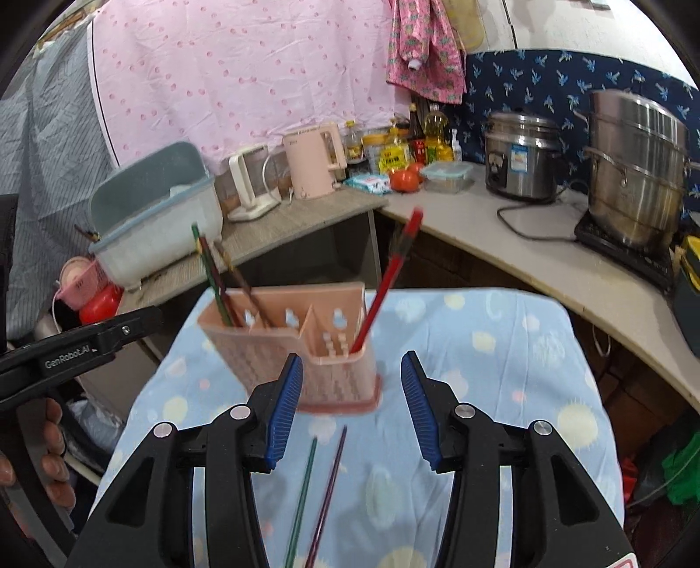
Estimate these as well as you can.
Q: Along the viewing direction, how far away is the curtain at pixel x=245, y=79, in centimetres?
A: approx. 64.8 cm
Q: Along the viewing direction, how far away is the green chopstick at pixel x=304, y=494, in centimetres?
A: approx. 23.3 cm
Q: Along the viewing direction, how far away is the surface at x=372, y=178, in centimetres?
A: approx. 87.4 cm
Q: Along the viewing direction, how far away is the surface at x=198, y=379, in centimetres?
A: approx. 38.5 cm
Q: Along the viewing direction, how far away is the surface at x=288, y=292, in centimetres?
A: approx. 29.0 cm
